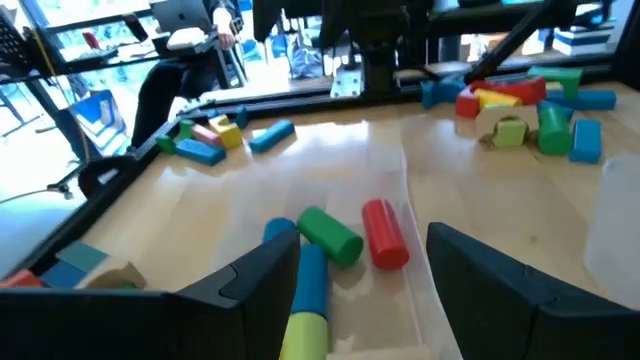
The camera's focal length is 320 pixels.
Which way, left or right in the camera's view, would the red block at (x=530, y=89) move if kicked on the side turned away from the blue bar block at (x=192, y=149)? Left
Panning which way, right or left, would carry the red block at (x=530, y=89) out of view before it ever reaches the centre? Left
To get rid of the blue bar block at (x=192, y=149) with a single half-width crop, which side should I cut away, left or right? Left
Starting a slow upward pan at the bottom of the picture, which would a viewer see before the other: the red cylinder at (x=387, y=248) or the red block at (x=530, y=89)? The red cylinder
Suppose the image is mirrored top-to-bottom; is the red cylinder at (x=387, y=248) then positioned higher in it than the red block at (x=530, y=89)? Yes
